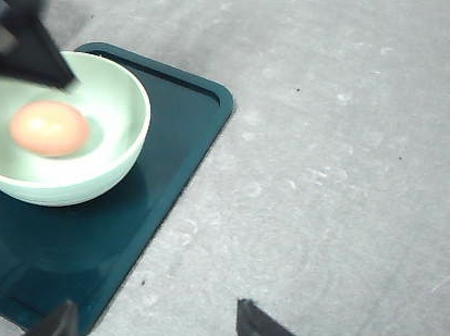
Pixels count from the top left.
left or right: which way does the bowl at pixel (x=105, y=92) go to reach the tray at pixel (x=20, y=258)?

left

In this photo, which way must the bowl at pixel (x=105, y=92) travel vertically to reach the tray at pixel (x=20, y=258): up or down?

down

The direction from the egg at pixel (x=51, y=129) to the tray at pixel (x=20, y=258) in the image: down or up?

down

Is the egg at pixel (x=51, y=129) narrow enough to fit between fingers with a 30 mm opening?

no

